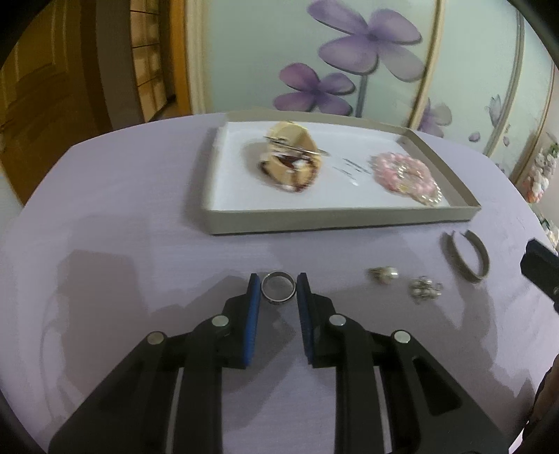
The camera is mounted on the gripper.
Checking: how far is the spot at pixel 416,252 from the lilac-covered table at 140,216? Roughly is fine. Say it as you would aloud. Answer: Twenty-five centimetres
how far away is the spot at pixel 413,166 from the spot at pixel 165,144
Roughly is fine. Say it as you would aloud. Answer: Thirty-three centimetres
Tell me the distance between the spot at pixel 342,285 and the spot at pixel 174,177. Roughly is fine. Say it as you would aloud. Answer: Nineteen centimetres
